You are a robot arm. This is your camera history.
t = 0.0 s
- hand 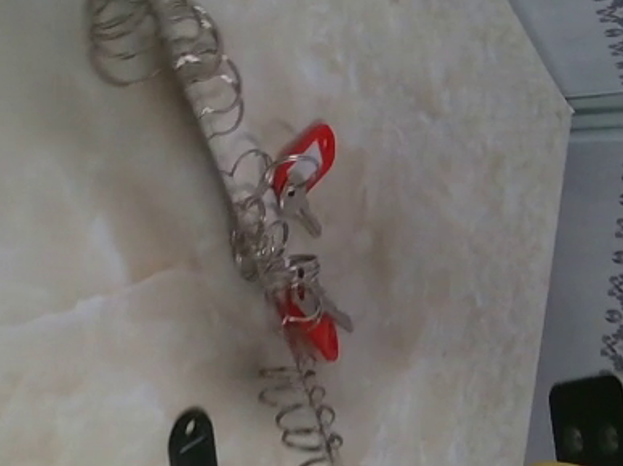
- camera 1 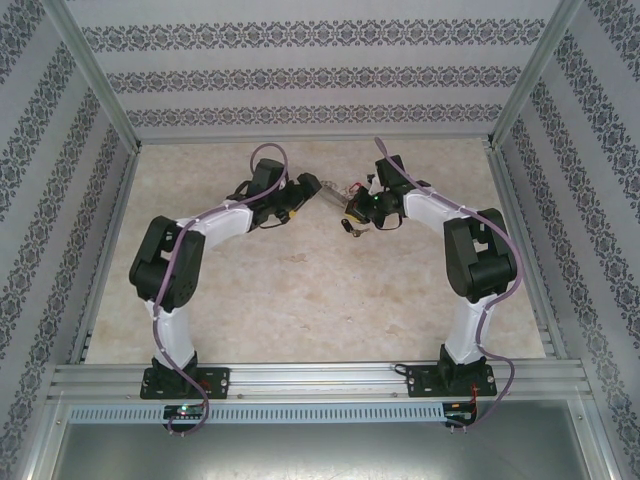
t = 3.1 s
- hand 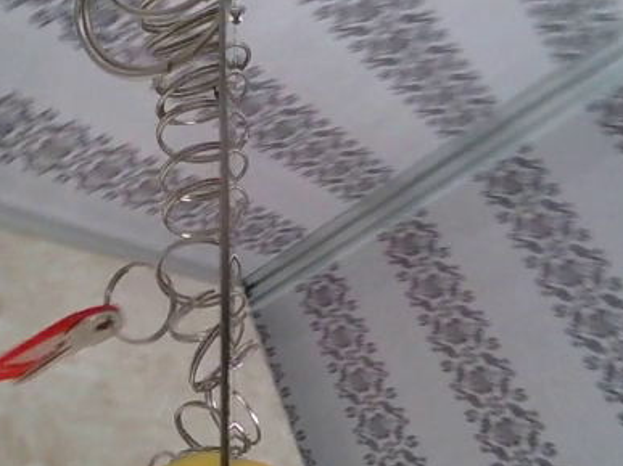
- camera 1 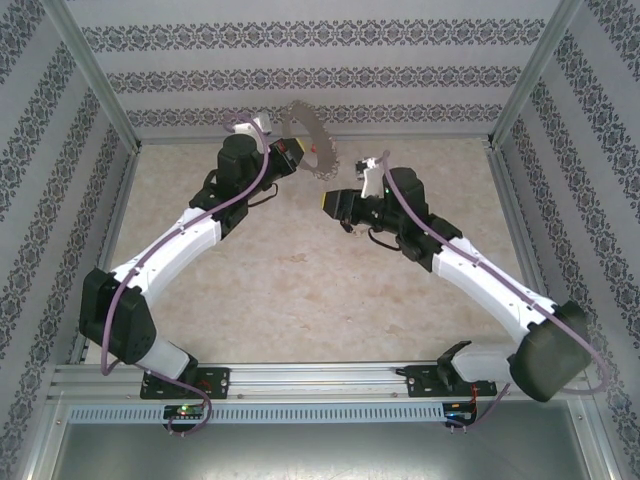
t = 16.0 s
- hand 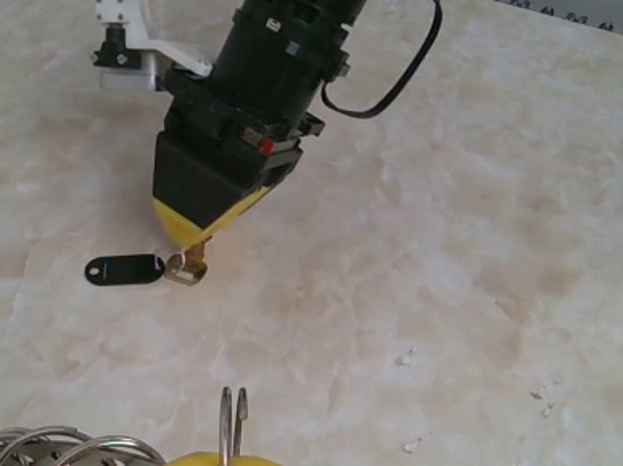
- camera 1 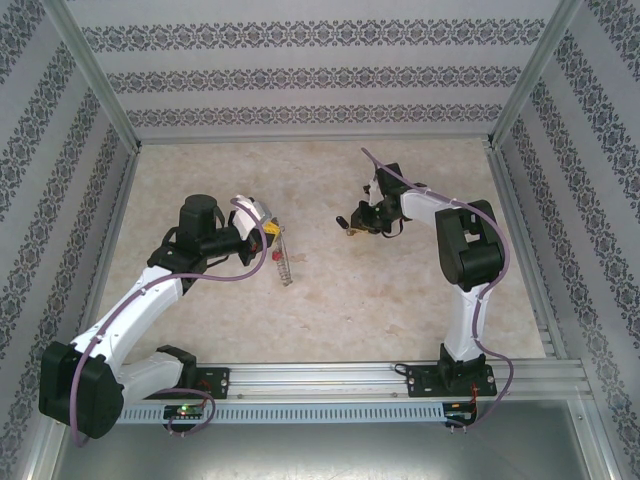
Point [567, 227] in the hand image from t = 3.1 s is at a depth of seven hundred sixteen millimetres.
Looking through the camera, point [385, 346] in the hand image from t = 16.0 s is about three hundred sixty-six millimetres away.
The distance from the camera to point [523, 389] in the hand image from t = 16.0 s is three hundred fifty-eight millimetres.
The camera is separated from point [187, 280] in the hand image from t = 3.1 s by seven hundred thirty-five millimetres.
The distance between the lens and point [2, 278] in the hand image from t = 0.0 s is one hundred sixty millimetres.
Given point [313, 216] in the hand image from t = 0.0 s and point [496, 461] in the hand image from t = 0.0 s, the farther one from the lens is point [496, 461] in the hand image from t = 0.0 s.
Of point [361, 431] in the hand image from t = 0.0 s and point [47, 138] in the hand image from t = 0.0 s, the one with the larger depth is point [361, 431] in the hand image from t = 0.0 s.
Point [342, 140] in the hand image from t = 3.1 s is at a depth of six hundred ninety-three millimetres.
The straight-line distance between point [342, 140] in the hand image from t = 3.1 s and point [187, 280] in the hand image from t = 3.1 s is two hundred thirty-eight millimetres.
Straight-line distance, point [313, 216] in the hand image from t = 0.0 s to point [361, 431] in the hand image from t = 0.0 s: one hundred twenty-four millimetres.
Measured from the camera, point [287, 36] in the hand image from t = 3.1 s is five hundred thirty-eight millimetres away.
